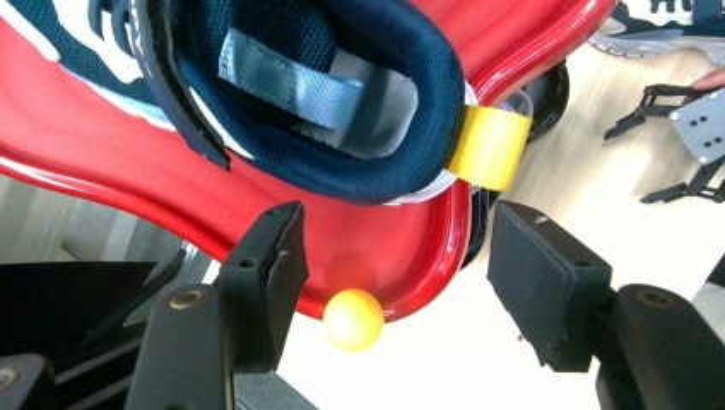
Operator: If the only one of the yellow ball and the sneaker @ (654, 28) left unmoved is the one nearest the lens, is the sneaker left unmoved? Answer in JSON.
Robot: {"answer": "no"}
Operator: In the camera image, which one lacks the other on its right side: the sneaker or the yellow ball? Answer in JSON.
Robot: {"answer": "the sneaker"}
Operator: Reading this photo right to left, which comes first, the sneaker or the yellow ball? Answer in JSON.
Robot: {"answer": "the sneaker"}
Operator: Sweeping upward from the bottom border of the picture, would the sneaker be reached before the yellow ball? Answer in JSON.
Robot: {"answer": "no"}
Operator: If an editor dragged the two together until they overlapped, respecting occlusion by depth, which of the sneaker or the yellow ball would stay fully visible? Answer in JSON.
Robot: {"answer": "the yellow ball"}
